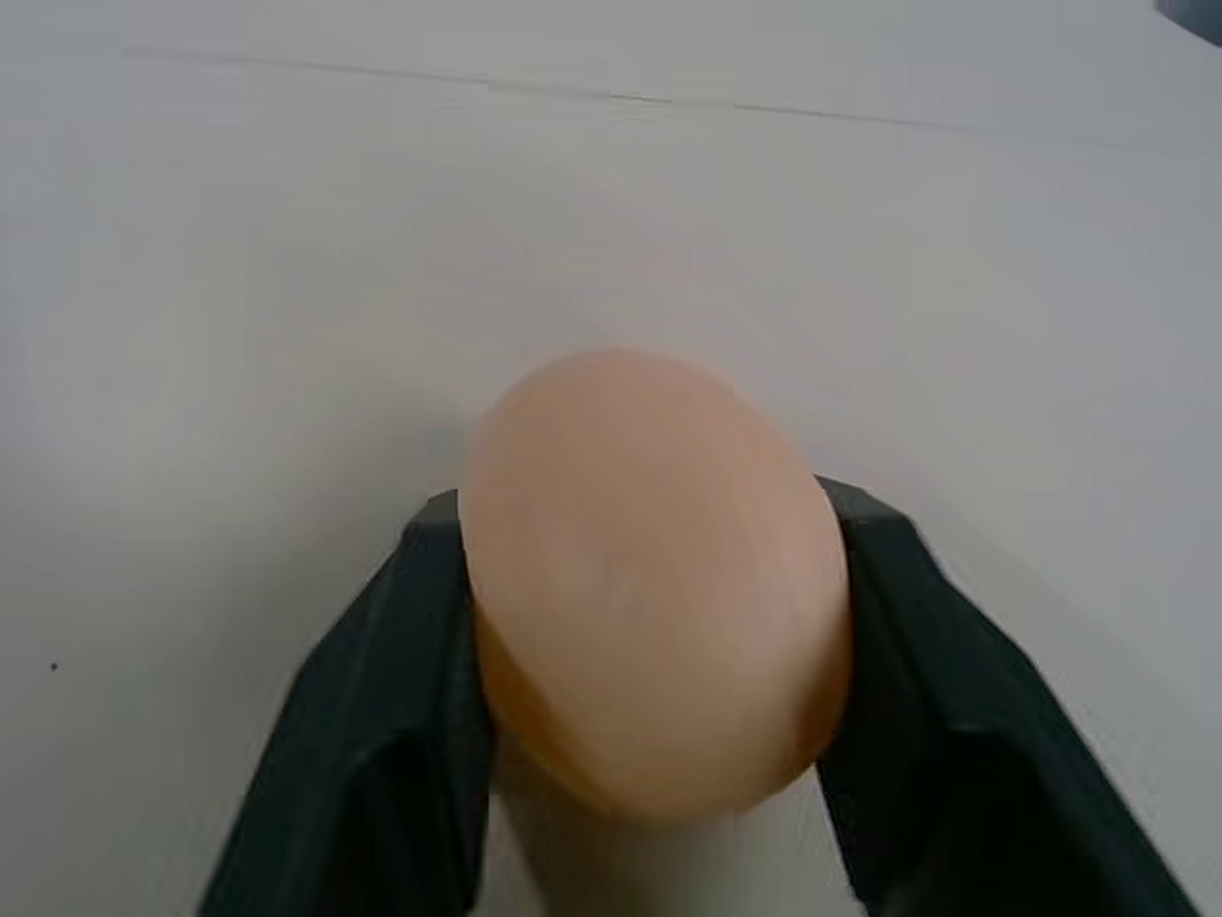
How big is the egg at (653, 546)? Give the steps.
Actual span ≈ 4.4 cm
Endpoints: (627, 351), (690, 817)
Span in pixels = √((690 - 627)² + (817 - 351)²) = 470 px
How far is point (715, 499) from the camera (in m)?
0.067
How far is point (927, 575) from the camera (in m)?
0.068
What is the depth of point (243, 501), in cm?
10.2
